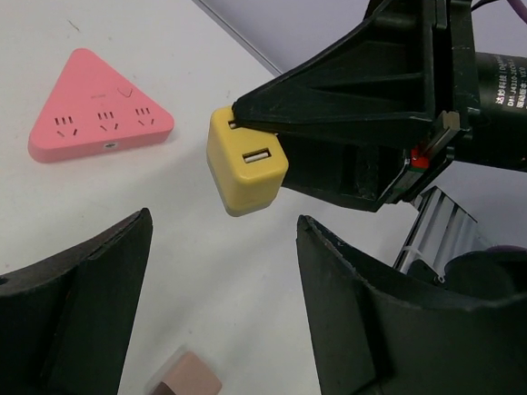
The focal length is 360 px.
**In image coordinates where x increases rightward, what sign, negative or positive, does the horizontal displacement from the yellow plug to the pink socket block at [94, 113] have?**
Negative

**If I poke the right side of the yellow plug, as seen in the image, does it move closer to the pink socket block at [94, 113]?**
Yes

**If a depth cutoff kept only the closer of the pink socket block at [94, 113] and the yellow plug, would the pink socket block at [94, 113] be kept?**
No

**Moving the yellow plug and the pink socket block at [94, 113] only sideways so that one eclipses the other as seen from the camera, which gets eclipsed, the yellow plug or the pink socket block at [94, 113]?**
The pink socket block

